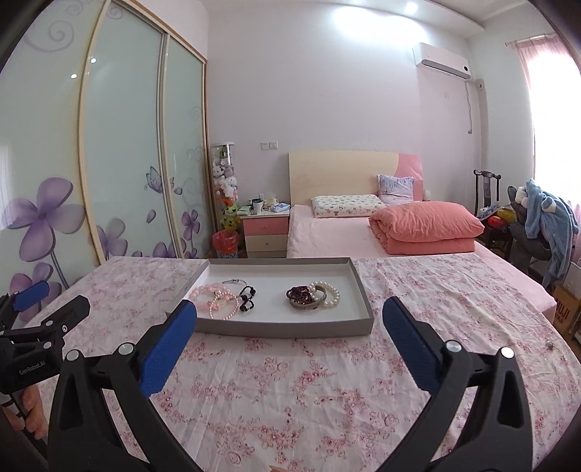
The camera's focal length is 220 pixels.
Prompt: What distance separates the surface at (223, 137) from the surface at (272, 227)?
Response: 1.12 meters.

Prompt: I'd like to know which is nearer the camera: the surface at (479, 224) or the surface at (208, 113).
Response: The surface at (479, 224).

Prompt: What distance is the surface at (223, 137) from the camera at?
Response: 2.18 meters.

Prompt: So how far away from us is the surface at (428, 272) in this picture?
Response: 0.44 meters.

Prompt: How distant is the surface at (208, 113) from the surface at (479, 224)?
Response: 2.66 meters.

